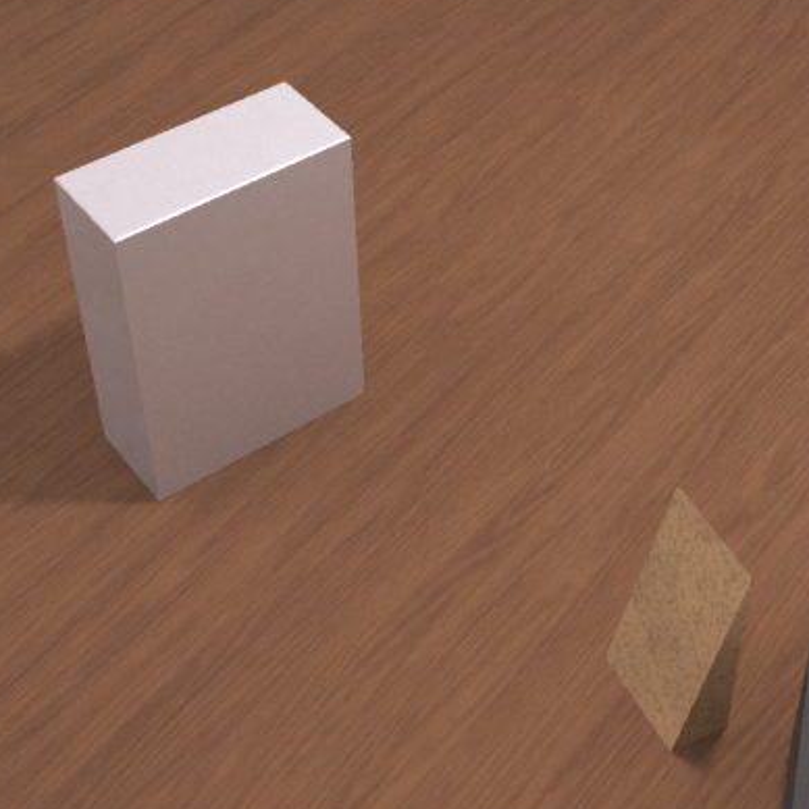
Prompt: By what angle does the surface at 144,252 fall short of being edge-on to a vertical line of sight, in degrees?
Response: 0

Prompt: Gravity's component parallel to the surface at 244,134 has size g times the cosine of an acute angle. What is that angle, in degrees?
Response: 90

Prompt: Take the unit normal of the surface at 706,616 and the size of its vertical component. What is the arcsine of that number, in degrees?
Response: 16

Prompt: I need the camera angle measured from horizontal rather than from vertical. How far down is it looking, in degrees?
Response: 46

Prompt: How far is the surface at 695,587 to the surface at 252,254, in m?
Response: 0.224

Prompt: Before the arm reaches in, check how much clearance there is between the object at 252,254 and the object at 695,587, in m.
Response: 0.181

